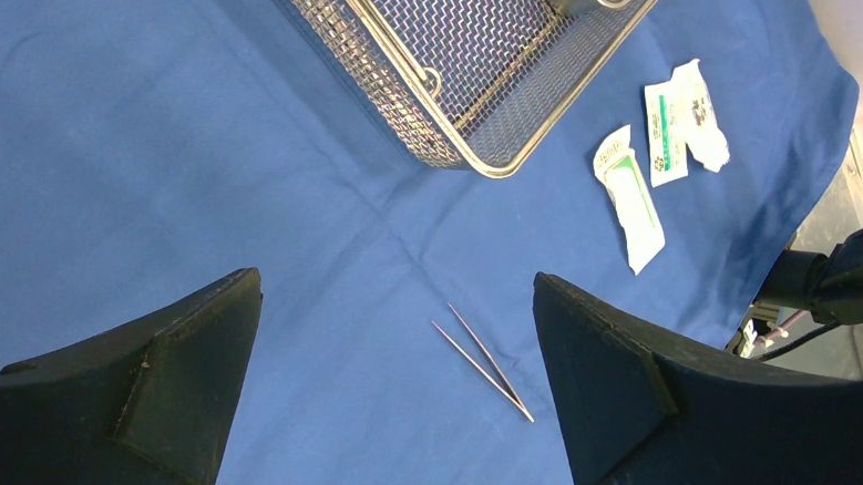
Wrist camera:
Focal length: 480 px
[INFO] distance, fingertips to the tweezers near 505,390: 0.26 metres
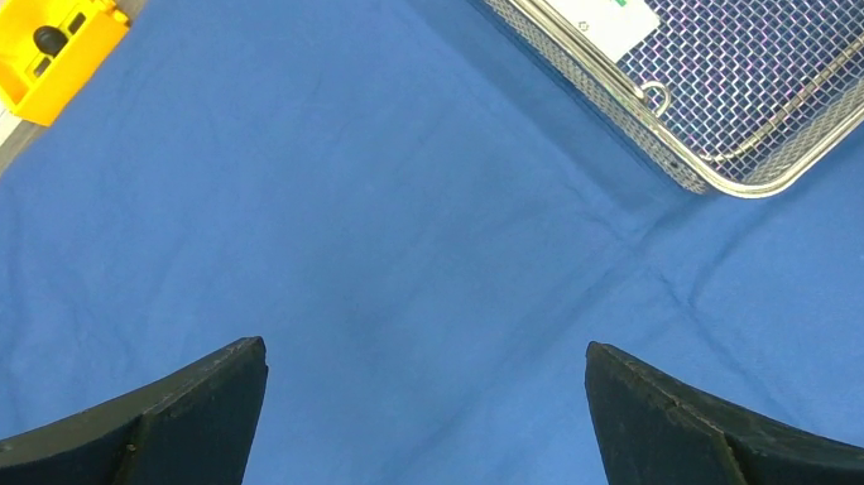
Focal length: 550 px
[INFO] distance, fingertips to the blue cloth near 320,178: 0.24 metres
